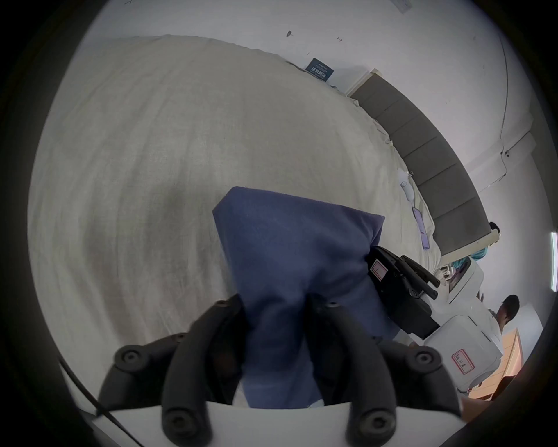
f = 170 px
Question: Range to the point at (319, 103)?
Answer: about 381 mm

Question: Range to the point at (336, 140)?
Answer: about 319 mm

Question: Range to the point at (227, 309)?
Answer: about 84 mm

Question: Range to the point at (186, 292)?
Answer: about 98 mm

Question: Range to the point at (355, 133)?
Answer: about 423 mm

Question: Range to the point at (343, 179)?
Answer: about 268 mm

